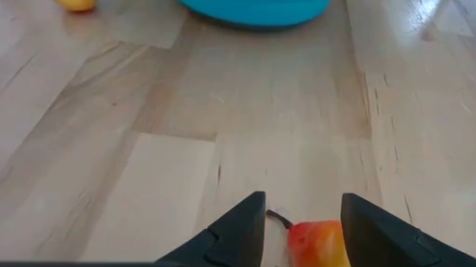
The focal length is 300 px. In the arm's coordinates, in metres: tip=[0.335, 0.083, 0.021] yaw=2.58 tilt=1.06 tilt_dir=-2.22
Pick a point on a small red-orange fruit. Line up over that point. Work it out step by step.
Small red-orange fruit: at (318, 256)
Going straight down, the gripper lands at: (299, 228)
Error right in the picture ≈ 0.005 m
Error up in the picture ≈ -0.014 m
Picture right, in the arm's axes = (cos(yaw), sin(yaw)) = (cos(2.58), sin(2.58)) = (-0.846, 0.533)
Picture up, in the arm's axes = (-sin(yaw), cos(yaw)) = (-0.533, -0.846)
Move = error right × picture right + error up × picture up = 0.005 × (-0.846, 0.533) + (-0.014) × (-0.533, -0.846) = (0.003, 0.015) m
Goal = tip + move = (0.335, 0.083) + (0.003, 0.015) = (0.338, 0.098) m
Length of the move = √(0.003² + 0.015²) = 0.015 m
Lined up before the move (within 0.02 m)? 0.015 < 0.02, so yes
